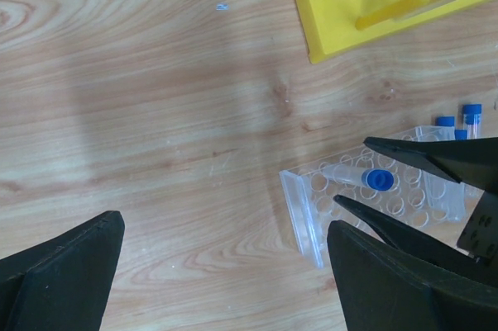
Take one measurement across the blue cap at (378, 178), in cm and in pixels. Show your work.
Physical span ≈ 1.7 cm
Endpoints: (363, 177), (394, 181)
Span in pixels = √((394 − 363)² + (181 − 177)²) = 31 px
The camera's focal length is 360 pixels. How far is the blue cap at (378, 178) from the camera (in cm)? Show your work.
Depth = focal length × physical span / span in pixels = 360 × 1.7 / 31 = 19.7 cm
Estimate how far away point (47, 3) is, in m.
0.238
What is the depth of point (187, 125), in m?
0.269
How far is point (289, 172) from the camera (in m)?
0.293
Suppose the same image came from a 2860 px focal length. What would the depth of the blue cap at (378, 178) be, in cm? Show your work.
Depth = focal length × physical span / span in pixels = 2860 × 1.7 / 31 = 156.8 cm
